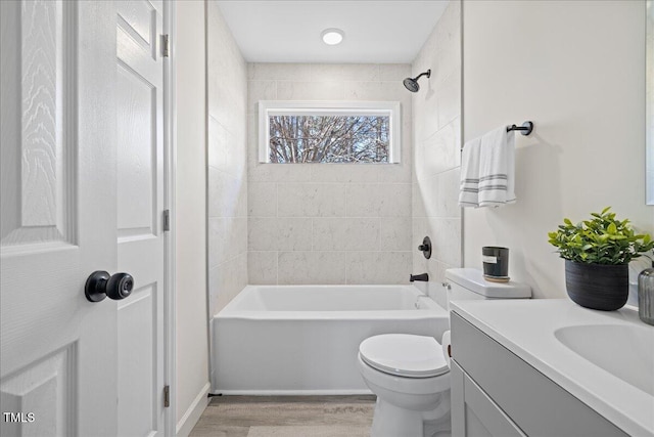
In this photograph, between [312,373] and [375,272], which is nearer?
[312,373]

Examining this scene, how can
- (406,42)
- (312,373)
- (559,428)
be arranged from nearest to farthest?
(559,428) < (312,373) < (406,42)

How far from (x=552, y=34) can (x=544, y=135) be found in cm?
37

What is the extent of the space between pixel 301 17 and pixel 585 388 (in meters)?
2.53

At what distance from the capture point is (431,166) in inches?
97.6

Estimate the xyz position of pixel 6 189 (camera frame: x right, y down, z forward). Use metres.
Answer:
(-0.50, -0.04, 0.50)

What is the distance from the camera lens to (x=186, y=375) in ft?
5.48

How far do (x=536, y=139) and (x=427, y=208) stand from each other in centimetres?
131

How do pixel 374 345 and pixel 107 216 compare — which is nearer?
pixel 107 216

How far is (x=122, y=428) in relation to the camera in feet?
3.75

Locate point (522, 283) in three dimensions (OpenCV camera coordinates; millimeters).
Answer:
(825, 276, 1361)

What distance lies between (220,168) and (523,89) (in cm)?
179

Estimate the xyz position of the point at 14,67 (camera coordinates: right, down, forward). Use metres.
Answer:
(-0.49, -0.24, 0.51)

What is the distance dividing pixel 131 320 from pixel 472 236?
5.60ft

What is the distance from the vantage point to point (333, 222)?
2.97 metres

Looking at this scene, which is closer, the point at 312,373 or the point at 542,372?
the point at 542,372

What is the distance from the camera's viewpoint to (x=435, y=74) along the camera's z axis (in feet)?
7.76

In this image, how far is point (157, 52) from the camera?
138 centimetres

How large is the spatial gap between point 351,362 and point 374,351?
0.56 meters

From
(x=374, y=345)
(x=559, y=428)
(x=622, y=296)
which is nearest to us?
(x=559, y=428)

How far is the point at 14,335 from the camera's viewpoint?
50cm

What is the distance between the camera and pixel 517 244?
55.9 inches

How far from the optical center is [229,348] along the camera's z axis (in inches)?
80.4
